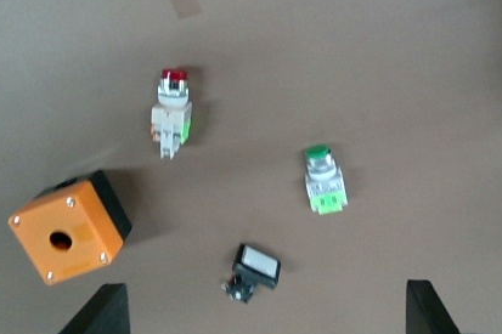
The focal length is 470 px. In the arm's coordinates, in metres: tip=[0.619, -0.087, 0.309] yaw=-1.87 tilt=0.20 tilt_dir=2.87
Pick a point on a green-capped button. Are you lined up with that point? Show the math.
Green-capped button: pixel (323, 180)
Where the gripper would land: (288, 86)
Error right in the image ≈ 0.034 m
Error up in the image ≈ -0.089 m
Image right, in the arm's axes = (cos(yaw), sin(yaw)) = (cos(-1.87), sin(-1.87)) = (-0.295, -0.956)
Image up, in the arm's axes = (-sin(yaw), cos(yaw)) = (0.956, -0.295)
Move = error right × image right + error up × image up = 0.034 × (-0.295, -0.956) + (-0.089) × (0.956, -0.295) = (-0.095, -0.006) m
Goal = tip + move = (0.619, -0.087) + (-0.095, -0.006) = (0.524, -0.093) m
Distance to move = √((-0.095)² + (-0.006)²) = 0.095 m
Lined up (within 0.02 m)? 0.095 ≥ 0.02, so no
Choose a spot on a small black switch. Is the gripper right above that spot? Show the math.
Small black switch: pixel (252, 269)
Where the gripper would land: (288, 86)
Error right in the image ≈ -0.041 m
Error up in the image ≈ -0.185 m
Image right, in the arm's axes = (cos(yaw), sin(yaw)) = (cos(-1.87), sin(-1.87)) = (-0.295, -0.956)
Image up, in the arm's axes = (-sin(yaw), cos(yaw)) = (0.956, -0.295)
Move = error right × image right + error up × image up = -0.041 × (-0.295, -0.956) + (-0.185) × (0.956, -0.295) = (-0.165, 0.094) m
Goal = tip + move = (0.619, -0.087) + (-0.165, 0.094) = (0.454, 0.007) m
Distance to move = √((-0.165)² + 0.094²) = 0.190 m
Lined up (within 0.02 m)? 0.190 ≥ 0.02, so no
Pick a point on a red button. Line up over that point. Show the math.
Red button: pixel (170, 113)
Where the gripper would land: (288, 86)
Error right in the image ≈ -0.109 m
Error up in the image ≈ -0.016 m
Image right, in the arm's axes = (cos(yaw), sin(yaw)) = (cos(-1.87), sin(-1.87)) = (-0.295, -0.956)
Image up, in the arm's axes = (-sin(yaw), cos(yaw)) = (0.956, -0.295)
Move = error right × image right + error up × image up = -0.109 × (-0.295, -0.956) + (-0.016) × (0.956, -0.295) = (0.017, 0.109) m
Goal = tip + move = (0.619, -0.087) + (0.017, 0.109) = (0.636, 0.022) m
Distance to move = √(0.017² + 0.109²) = 0.110 m
Lined up to begin with (within 0.02 m)? 0.110 ≥ 0.02, so no
